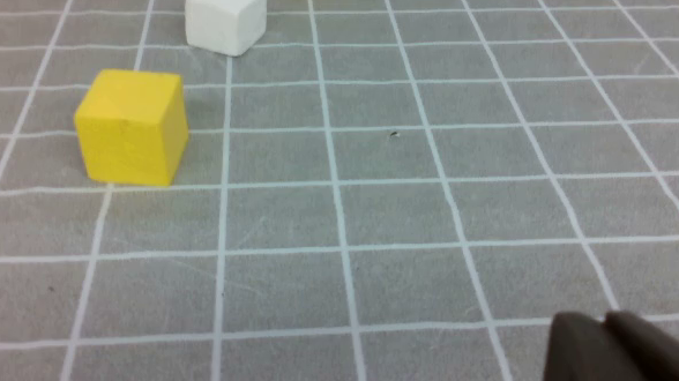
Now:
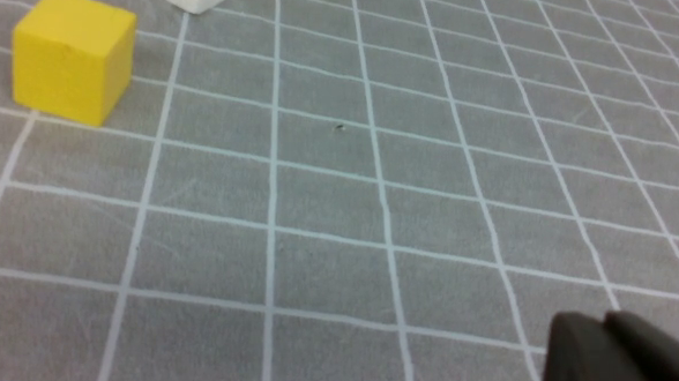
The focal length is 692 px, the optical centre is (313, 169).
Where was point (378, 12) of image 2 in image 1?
[413, 8]
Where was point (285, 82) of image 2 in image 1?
[333, 102]
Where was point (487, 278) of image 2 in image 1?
[570, 255]
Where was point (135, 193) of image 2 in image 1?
[212, 242]
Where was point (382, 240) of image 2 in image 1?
[455, 239]
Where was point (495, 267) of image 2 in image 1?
[577, 242]
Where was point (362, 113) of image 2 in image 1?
[413, 115]
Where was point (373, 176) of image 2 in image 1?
[435, 175]
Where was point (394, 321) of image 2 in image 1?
[481, 318]
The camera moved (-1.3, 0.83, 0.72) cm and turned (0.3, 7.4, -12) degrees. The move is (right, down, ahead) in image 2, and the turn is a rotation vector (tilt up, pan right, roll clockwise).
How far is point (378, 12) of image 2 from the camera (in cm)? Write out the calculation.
In image 1: (413, 8)
Lens distortion: small
Corrected for the turn = (413, 8) rotated by (-0.3, -7.4, 12) degrees = (354, 29)
Shift in x = 354 - 378 = -24 px
Pixels from centre = 354 - 313 = 41 px
Depth = (focal length * move right - pixels from centre * move ahead) / shift = (692 * (-1.3) - 41 * 0.72) / (-24) = (-899.6 - 29.52) / (-24) = -929.12 / (-24) = 38.7 cm
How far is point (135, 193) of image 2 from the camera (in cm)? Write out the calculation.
In image 1: (212, 242)
Lens distortion: small
Corrected for the turn = (212, 242) rotated by (-0.3, -7.4, 12) degrees = (105, 215)
Shift in x = 105 - 135 = -30 px
Pixels from centre = 105 - 313 = -208 px
Depth = (focal length * move right - pixels from centre * move ahead) / shift = (692 * (-1.3) - (-208) * 0.72) / (-30) = (-899.6 - (-149.76)) / (-30) = -749.84 / (-30) = 25.0 cm
